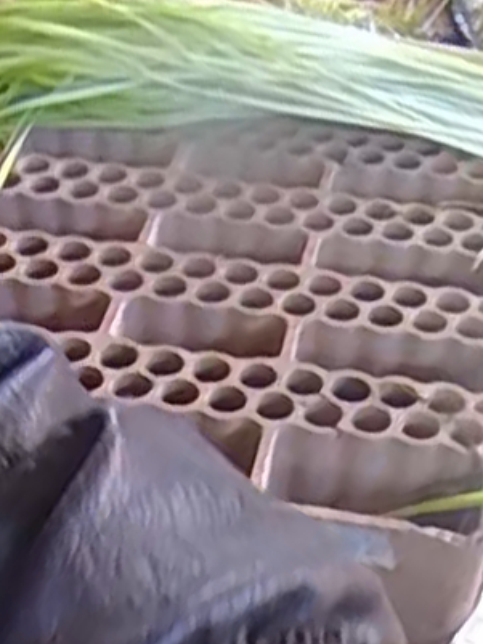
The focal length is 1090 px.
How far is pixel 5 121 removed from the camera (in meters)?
0.75

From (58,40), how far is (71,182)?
106mm

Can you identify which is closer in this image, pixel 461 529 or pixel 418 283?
pixel 461 529

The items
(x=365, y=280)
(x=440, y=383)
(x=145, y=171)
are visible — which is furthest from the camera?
(x=145, y=171)

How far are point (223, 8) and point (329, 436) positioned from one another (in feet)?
1.16

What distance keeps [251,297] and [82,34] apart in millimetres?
246

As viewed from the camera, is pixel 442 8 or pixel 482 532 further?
pixel 442 8

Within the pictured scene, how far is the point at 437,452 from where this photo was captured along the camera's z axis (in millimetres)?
537

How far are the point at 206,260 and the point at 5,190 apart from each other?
0.15m

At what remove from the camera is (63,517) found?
22.9 cm

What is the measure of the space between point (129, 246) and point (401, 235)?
16.5 centimetres

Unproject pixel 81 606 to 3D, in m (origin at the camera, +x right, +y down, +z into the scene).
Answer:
(-0.033, 0.057, 0.217)

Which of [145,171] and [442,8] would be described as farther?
[442,8]

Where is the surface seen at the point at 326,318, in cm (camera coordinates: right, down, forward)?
(4.7, -0.1, 61.2)

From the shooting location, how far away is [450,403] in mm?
559

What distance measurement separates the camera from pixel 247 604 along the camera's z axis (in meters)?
0.22

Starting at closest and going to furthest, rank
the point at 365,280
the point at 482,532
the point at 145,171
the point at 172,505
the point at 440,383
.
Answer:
1. the point at 172,505
2. the point at 482,532
3. the point at 440,383
4. the point at 365,280
5. the point at 145,171

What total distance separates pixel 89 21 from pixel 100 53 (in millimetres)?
35

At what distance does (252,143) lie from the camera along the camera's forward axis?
76.1cm

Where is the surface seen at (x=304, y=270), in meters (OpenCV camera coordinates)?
(0.036, -0.029, 0.643)

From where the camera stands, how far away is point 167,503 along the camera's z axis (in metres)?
0.24

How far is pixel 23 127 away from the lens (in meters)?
0.75

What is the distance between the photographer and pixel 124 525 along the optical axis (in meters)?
0.23
